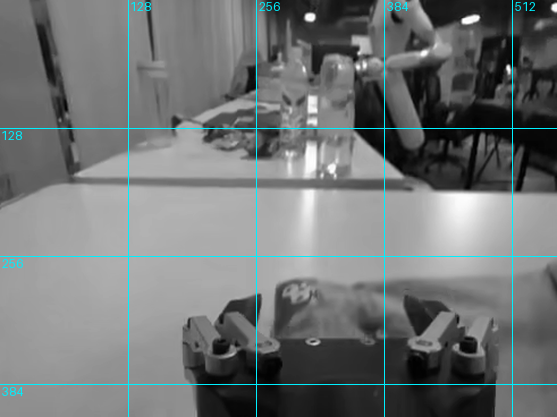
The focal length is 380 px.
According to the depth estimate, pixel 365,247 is 40.7 centimeters from the camera.
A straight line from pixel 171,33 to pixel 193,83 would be 67.0 centimeters long.
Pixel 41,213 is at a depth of 50.7 centimeters.
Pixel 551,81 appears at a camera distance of 552.1 centimeters.
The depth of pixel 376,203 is 53.9 centimeters.
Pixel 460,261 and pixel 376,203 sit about 18.2 centimeters from each other.
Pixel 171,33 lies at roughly 326.2 centimeters from the camera.
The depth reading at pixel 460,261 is 37.5 centimeters.
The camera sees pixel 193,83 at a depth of 389.6 centimeters.
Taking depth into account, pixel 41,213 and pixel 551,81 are 710.4 centimeters apart.
